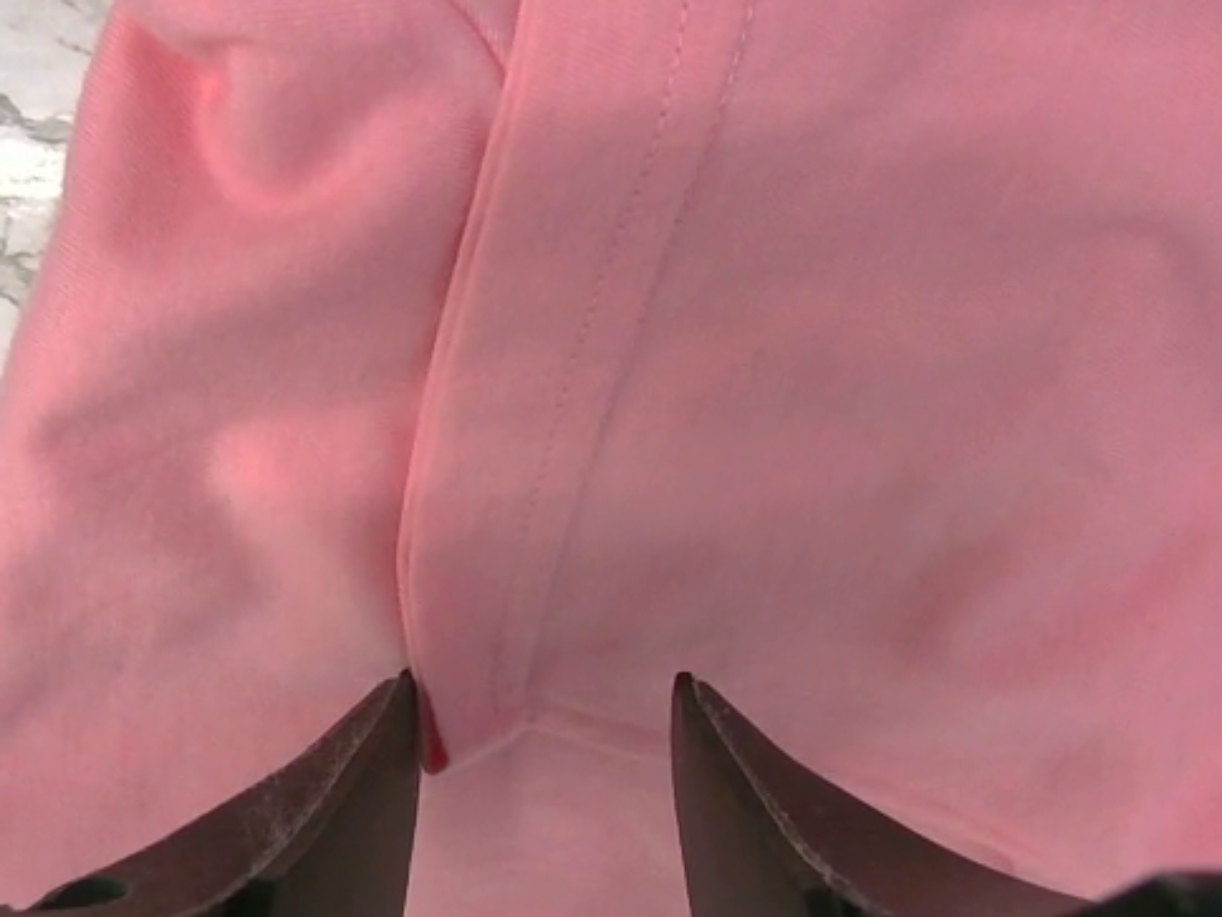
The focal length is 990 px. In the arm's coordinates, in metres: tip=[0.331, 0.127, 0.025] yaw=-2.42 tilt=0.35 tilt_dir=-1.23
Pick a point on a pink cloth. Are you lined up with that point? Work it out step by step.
Pink cloth: pixel (859, 344)
Where the gripper would land: (534, 670)
Error right in the image ≈ 0.045 m
Error up in the image ≈ 0.052 m
Image right, in the arm's axes = (cos(yaw), sin(yaw)) = (cos(-2.42), sin(-2.42)) = (-0.751, -0.661)
Image up, in the arm's axes = (-sin(yaw), cos(yaw)) = (0.661, -0.751)
Move = error right * image right + error up * image up = 0.045 * (-0.751, -0.661) + 0.052 * (0.661, -0.751) = (0.001, -0.069) m
Target = tip + move = (0.331, 0.127) + (0.001, -0.069) = (0.332, 0.058) m
Distance to move = sqrt(0.001^2 + (-0.069)^2) = 0.069 m
Lined up (within 0.02 m)? 0.069 >= 0.02, so no
